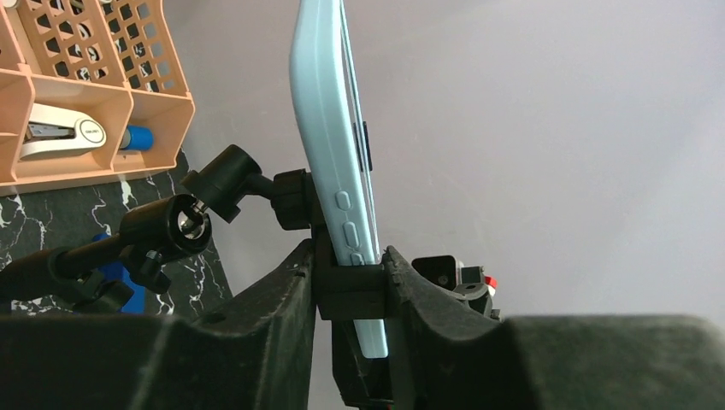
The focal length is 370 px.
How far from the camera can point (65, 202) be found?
1.081 ft

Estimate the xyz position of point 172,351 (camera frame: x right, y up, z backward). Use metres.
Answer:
(-0.016, -0.012, -0.032)

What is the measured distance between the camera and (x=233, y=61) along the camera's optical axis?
496 mm

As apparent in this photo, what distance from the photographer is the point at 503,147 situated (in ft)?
1.383

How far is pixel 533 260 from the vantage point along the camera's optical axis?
43.2 cm

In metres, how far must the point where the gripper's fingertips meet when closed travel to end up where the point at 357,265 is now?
0.030

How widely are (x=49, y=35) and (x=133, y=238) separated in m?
0.297

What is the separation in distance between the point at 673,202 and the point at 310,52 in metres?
0.456

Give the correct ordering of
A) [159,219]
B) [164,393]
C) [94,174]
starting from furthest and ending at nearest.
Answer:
[94,174], [159,219], [164,393]

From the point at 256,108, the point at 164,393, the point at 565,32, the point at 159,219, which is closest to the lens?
the point at 164,393

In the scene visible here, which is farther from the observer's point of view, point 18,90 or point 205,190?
point 18,90

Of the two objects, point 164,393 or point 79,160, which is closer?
point 164,393

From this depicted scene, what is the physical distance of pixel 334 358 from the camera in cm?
20.3

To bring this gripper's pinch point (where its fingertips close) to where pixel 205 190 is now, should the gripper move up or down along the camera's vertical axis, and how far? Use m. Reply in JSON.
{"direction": "up", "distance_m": 0.025}

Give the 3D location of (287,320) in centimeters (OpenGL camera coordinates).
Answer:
(-1.4, -2.3, -7.5)

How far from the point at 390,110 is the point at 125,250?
35.5cm

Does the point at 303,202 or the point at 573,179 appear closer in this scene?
the point at 303,202

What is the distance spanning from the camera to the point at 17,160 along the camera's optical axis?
0.261 meters

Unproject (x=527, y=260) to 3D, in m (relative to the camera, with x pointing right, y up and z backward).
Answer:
(0.202, -0.062, -0.435)

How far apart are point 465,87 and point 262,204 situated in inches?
11.79

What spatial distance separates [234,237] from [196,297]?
0.335ft

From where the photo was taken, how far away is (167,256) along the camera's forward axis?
0.158m

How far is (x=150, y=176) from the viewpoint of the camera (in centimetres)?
42.8

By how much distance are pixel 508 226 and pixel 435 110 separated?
0.530 feet

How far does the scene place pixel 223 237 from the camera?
0.518 m

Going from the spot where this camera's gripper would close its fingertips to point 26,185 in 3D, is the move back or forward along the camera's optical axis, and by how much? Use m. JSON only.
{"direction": "forward", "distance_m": 0.124}

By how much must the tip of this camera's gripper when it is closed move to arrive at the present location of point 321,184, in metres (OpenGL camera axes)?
(-0.007, 0.024, 0.050)
